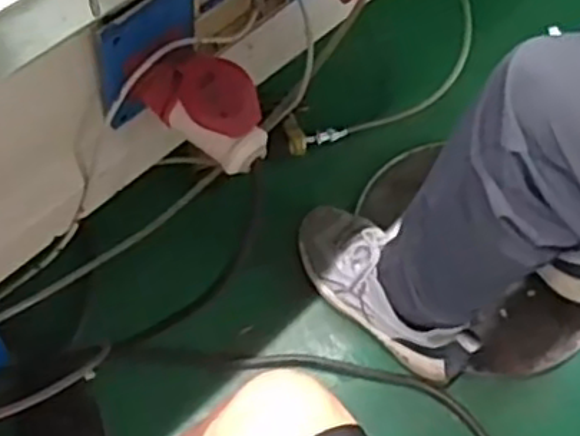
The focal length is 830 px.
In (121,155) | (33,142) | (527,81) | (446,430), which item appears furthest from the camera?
(446,430)

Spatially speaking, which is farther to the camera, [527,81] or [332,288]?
[332,288]

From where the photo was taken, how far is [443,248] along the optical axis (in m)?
0.892

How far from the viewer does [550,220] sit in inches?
28.49

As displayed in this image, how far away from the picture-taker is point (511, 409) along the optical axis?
109.6cm

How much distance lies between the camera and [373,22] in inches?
49.40

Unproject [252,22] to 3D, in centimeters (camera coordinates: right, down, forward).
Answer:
(-4.1, -21.3, 88.3)

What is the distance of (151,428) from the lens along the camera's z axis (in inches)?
40.15

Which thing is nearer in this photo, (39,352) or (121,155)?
(121,155)

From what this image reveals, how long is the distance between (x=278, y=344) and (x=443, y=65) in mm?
521

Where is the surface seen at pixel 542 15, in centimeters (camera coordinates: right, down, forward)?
(37.7, -30.7, 125.7)

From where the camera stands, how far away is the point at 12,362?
3.332 feet

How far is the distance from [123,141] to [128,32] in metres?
0.152

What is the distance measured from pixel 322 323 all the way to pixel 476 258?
0.295 m

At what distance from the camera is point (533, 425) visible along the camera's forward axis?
1093 mm

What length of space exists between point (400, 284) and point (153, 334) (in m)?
0.329

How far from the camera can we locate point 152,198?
1.126m

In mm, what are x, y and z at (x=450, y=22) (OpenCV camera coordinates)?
(247, -306, 1287)

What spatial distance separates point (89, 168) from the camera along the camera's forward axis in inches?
33.49

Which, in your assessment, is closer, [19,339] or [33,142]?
[33,142]

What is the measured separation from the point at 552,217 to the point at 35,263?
535 mm

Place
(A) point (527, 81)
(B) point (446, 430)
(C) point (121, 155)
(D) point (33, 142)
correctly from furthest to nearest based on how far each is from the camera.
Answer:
(B) point (446, 430), (C) point (121, 155), (D) point (33, 142), (A) point (527, 81)

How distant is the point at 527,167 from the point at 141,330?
1.847 feet
